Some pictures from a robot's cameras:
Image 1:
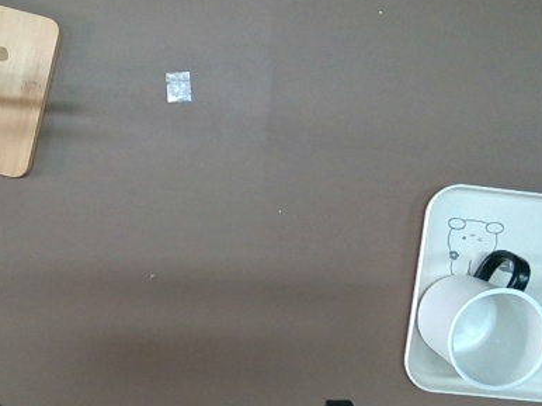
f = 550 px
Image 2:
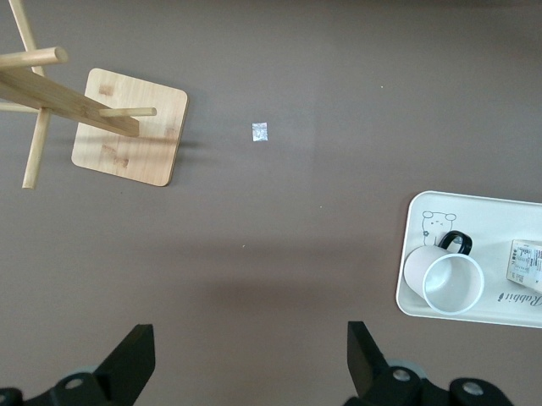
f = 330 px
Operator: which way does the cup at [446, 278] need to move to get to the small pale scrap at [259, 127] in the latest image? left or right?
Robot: left
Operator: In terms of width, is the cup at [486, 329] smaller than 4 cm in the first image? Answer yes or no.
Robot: no
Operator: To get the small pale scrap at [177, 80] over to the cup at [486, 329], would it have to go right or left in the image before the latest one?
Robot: right
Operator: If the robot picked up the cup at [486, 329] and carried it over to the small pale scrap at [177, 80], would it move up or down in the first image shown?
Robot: up
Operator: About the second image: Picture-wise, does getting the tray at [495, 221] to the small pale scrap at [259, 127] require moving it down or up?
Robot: up
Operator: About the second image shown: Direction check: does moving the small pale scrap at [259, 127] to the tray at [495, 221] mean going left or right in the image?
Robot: right
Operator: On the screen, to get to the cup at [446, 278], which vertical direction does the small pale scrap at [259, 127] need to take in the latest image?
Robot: down
